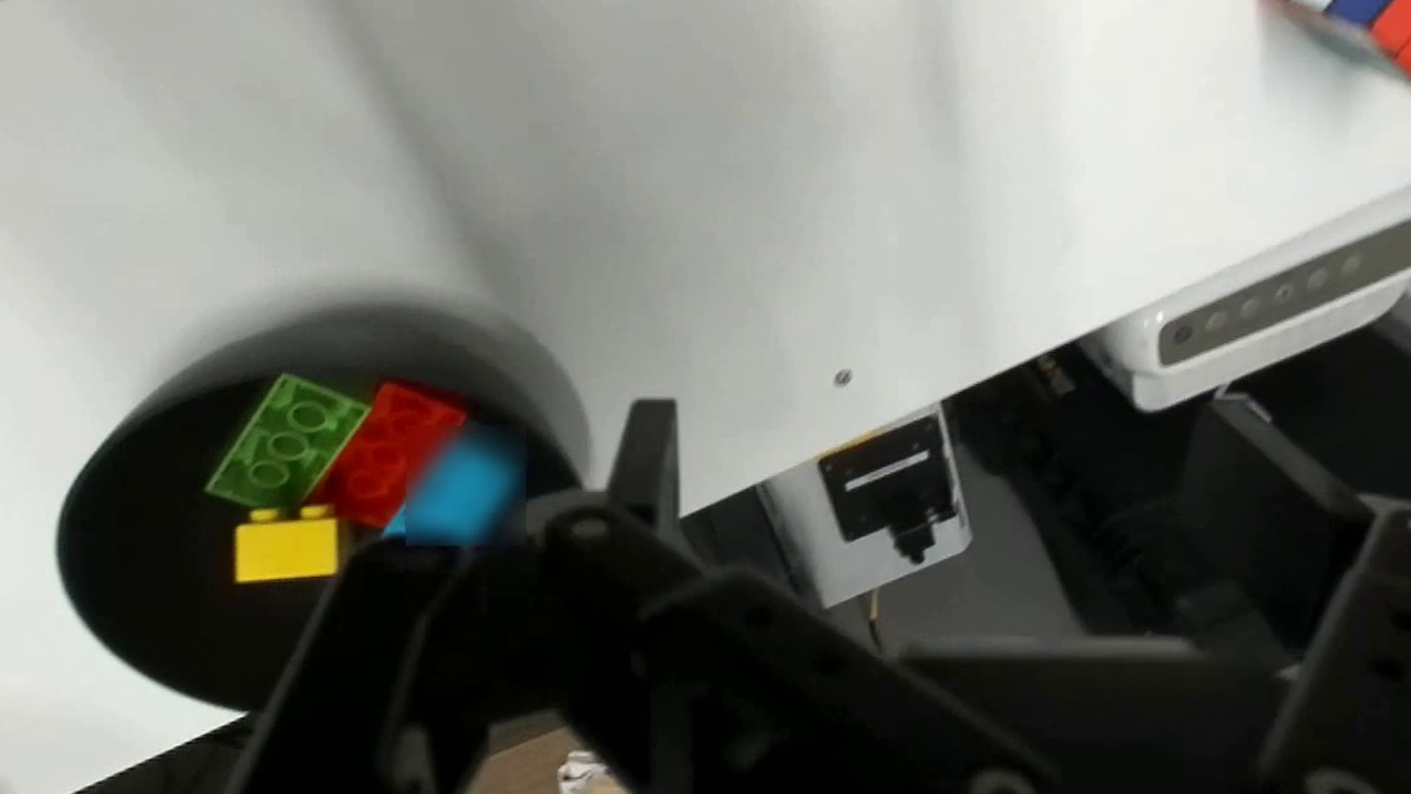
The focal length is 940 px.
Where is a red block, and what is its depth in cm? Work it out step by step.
Pixel: (414, 422)
Opposite edges: (354, 435), (419, 475)
Size in the image = sqrt((419 - 354)^2 + (475 - 435)^2) = 76 px
Real size: about 2.7 cm
Distance from the camera = focal length * real size / size in the image = 940 * 2.7 / 76 = 33.4 cm
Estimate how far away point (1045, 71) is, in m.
0.343
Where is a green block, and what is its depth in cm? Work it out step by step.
Pixel: (306, 419)
Opposite edges: (248, 422), (324, 473)
Size in the image = sqrt((324 - 248)^2 + (473 - 422)^2) = 92 px
Real size: about 3.0 cm
Distance from the camera = focal length * real size / size in the image = 940 * 3.0 / 92 = 30.7 cm
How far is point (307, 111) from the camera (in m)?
0.292
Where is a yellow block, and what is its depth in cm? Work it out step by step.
Pixel: (283, 547)
Opposite edges: (235, 547), (347, 539)
Size in the image = sqrt((347 - 235)^2 + (547 - 539)^2) = 112 px
Real size: about 3.8 cm
Distance from the camera = focal length * real size / size in the image = 940 * 3.8 / 112 = 31.9 cm
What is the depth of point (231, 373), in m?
0.299
